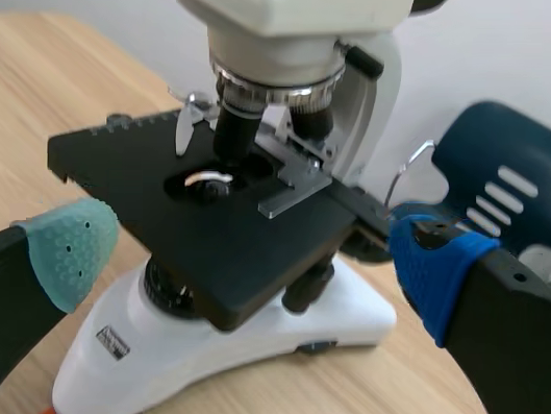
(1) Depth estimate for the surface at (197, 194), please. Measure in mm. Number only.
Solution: 236
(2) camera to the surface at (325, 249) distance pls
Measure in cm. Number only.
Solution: 22.7
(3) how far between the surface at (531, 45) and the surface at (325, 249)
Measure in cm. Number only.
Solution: 108.0
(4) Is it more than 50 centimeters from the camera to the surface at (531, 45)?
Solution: yes
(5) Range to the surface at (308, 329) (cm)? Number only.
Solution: 34.2
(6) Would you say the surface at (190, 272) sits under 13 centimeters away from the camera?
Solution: no
